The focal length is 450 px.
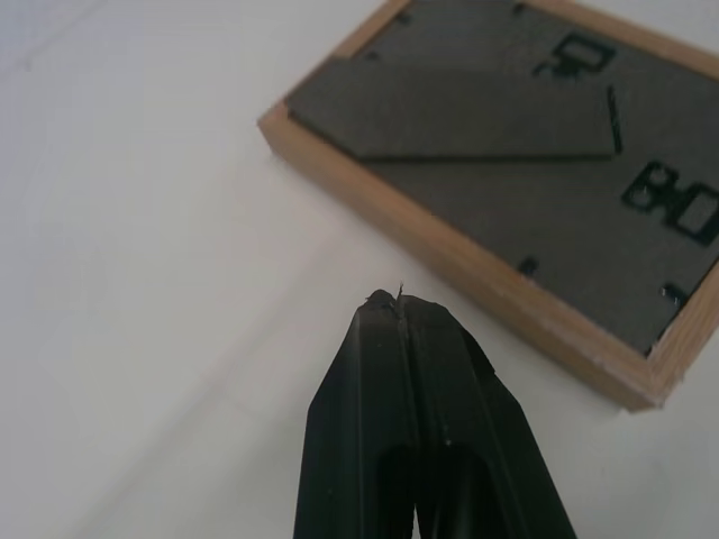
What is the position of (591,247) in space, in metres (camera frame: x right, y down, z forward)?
(0.071, -0.007, 0.136)

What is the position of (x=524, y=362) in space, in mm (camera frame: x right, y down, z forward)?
(52, 29, 141)

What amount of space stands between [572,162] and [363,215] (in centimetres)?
7.4

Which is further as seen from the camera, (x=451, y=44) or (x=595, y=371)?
(x=451, y=44)

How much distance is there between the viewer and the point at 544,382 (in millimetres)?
138

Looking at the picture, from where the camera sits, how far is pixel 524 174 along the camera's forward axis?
0.487 feet

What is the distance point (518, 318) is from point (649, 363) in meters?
0.036

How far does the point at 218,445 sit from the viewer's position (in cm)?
14.5

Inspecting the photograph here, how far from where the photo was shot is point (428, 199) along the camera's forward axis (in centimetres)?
14.9

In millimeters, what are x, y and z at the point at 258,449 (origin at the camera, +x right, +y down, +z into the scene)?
(-32, 58, 142)

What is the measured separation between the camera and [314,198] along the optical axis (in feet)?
0.576

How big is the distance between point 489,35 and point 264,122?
0.096 m

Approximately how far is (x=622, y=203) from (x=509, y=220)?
0.036 m

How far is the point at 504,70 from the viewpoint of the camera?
0.549ft

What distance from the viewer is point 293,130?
0.172 metres

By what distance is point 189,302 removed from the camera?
16.6cm

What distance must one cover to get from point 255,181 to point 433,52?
0.087 meters

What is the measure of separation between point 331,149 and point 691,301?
12.4cm

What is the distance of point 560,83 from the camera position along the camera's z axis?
16.2 cm

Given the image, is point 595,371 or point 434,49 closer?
point 595,371
